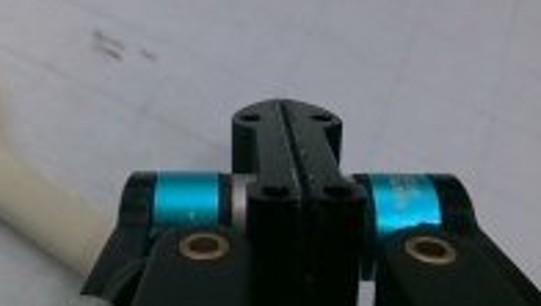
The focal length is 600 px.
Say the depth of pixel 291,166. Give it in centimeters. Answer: approx. 8.4 cm
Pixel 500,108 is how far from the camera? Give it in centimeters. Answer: approx. 15.0 cm
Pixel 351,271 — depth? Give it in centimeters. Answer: approx. 7.9 cm
